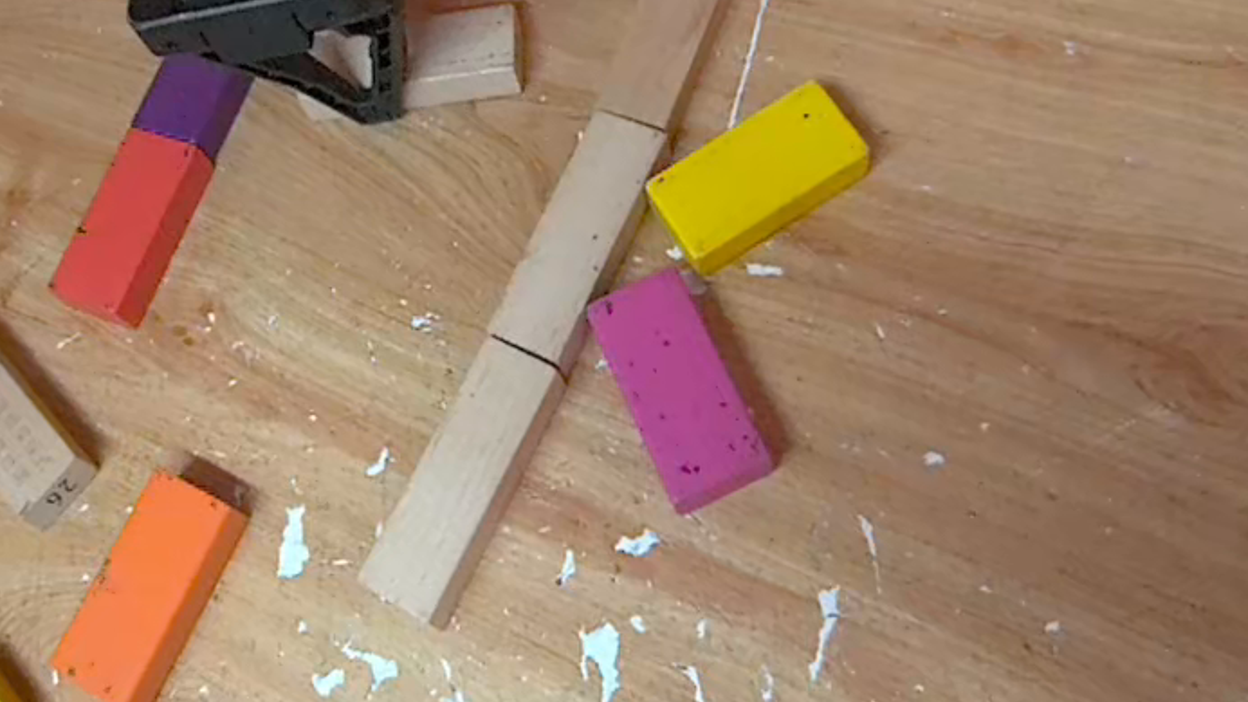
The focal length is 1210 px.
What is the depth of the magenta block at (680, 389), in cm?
32.5
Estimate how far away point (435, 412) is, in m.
0.369
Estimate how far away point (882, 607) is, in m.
0.315
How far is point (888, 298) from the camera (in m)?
0.346
